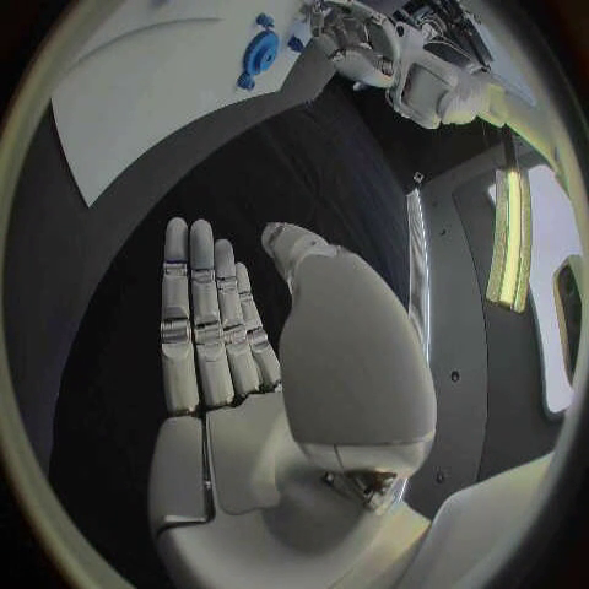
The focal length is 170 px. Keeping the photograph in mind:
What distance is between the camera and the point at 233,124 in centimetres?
24.6

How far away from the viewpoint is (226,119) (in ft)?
0.699

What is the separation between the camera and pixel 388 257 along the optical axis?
125.5cm

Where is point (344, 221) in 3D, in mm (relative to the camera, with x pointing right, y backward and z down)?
(336, -958, -364)

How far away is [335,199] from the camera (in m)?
0.949

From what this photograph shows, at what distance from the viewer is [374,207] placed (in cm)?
128.6

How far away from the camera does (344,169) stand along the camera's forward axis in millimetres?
1095

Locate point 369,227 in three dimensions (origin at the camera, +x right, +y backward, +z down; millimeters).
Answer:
(615, -1149, -413)

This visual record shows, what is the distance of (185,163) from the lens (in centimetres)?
20.8

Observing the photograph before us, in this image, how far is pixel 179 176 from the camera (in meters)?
0.216

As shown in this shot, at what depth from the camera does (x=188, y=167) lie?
22.3cm

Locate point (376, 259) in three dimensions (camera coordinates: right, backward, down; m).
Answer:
(0.634, -1.113, -0.206)
